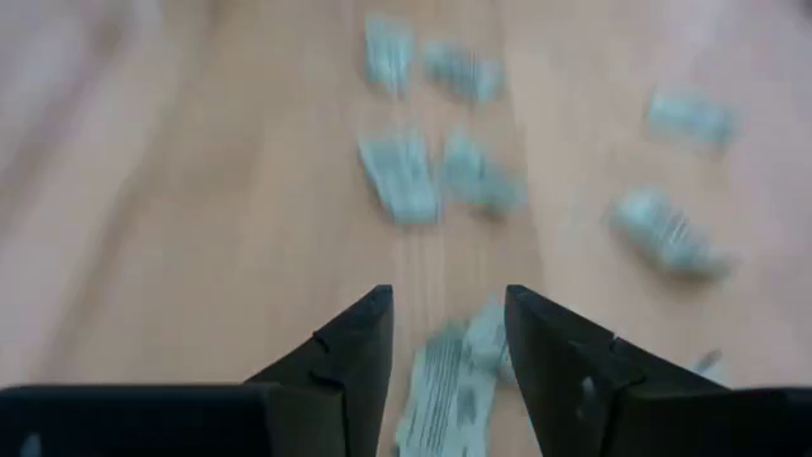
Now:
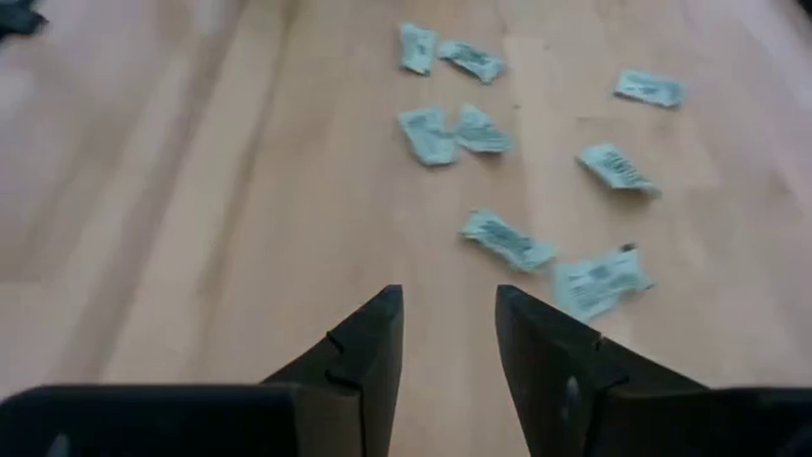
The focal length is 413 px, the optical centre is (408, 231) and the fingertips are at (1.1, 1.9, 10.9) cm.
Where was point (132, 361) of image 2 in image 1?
out of view
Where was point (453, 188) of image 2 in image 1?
[435, 254]
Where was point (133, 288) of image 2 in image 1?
out of view
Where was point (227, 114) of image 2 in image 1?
[104, 135]
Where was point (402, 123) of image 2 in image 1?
[365, 158]
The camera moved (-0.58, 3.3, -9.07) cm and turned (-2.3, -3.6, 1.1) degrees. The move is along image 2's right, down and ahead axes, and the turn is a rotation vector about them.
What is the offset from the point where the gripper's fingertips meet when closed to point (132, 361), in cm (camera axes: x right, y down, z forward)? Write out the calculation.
Same point in image 1: out of view, so can't triangulate
Depth ~ 21.1 cm
Right of the camera ~ -14.3 cm
Down from the camera ~ 6.7 cm
Offset = (right, down, depth) - fingertips = (-14.3, 6.7, 21.1) - (1.1, 1.9, 10.9) = (-15.4, 4.8, 10.2) cm
Is that point where the fingertips would close? no
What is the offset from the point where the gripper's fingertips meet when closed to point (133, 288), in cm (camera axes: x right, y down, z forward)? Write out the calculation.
Same point in image 1: out of view, so can't triangulate
Depth ~ 23.1 cm
Right of the camera ~ -15.6 cm
Down from the camera ~ 3.2 cm
Offset = (right, down, depth) - fingertips = (-15.6, 3.2, 23.1) - (1.1, 1.9, 10.9) = (-16.7, 1.3, 12.2) cm
Is that point where the fingertips would close? no
